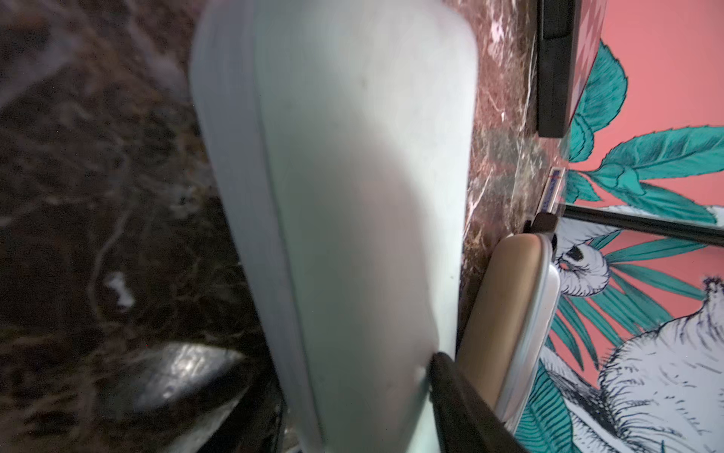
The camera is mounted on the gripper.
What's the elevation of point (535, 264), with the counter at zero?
0.047 meters
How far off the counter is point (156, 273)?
0.000 meters
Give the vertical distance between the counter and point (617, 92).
0.054 meters
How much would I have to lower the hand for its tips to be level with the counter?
0.025 meters
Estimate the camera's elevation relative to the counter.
0.079 meters
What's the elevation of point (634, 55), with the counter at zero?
0.064 meters
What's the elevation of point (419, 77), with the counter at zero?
0.042 meters
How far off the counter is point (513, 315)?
0.043 meters
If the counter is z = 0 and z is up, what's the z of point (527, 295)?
0.048 meters
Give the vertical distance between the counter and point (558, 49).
0.018 meters
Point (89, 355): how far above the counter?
0.000 meters
